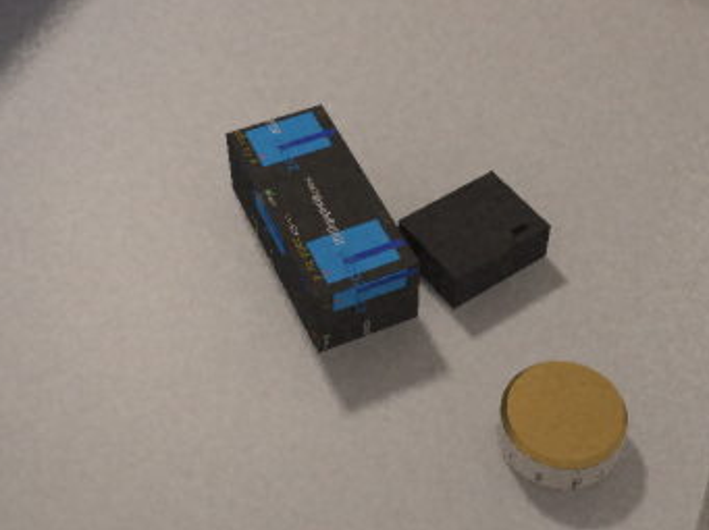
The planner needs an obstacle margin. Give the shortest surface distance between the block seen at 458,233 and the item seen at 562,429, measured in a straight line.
8.7 cm.
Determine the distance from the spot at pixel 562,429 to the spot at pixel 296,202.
25.3 cm.
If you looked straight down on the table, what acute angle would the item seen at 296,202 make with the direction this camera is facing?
23 deg.
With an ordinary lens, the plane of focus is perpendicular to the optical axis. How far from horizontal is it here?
39 deg.
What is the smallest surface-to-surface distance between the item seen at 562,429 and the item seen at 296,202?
9.7 cm.
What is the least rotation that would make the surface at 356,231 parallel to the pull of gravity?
90 deg.
